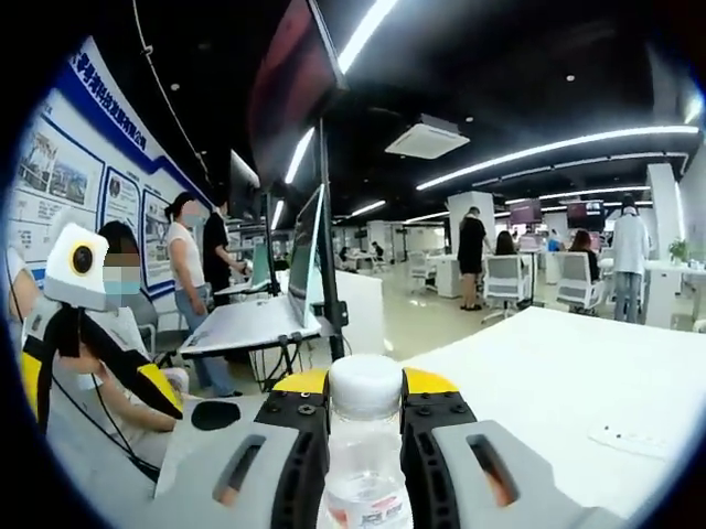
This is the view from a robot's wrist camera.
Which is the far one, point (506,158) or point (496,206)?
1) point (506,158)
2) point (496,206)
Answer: 2) point (496,206)
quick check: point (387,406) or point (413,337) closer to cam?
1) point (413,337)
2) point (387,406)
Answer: 2) point (387,406)
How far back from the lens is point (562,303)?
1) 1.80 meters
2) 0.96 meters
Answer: 1) 1.80 meters
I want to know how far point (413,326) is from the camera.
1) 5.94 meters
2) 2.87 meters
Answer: 2) 2.87 meters
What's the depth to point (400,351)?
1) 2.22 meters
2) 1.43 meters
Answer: 1) 2.22 meters
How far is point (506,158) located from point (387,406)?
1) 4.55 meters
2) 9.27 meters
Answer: 1) 4.55 meters
